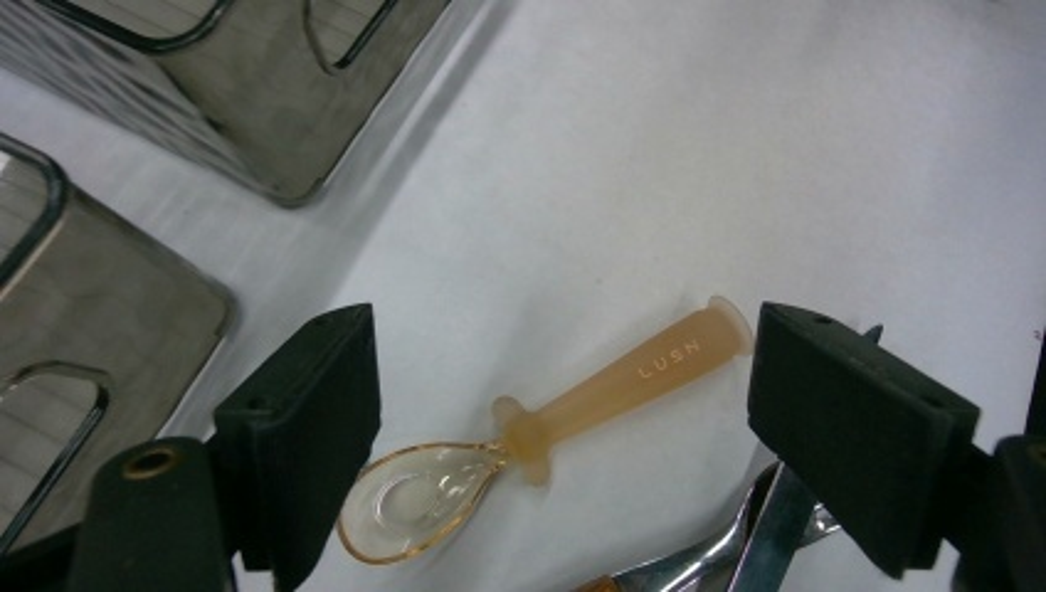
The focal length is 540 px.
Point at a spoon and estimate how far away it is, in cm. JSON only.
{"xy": [415, 494], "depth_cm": 15.6}
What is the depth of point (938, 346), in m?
0.18
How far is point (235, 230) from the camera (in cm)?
17.7
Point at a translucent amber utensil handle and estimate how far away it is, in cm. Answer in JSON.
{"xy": [699, 344], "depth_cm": 15.8}
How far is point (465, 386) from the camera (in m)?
0.17
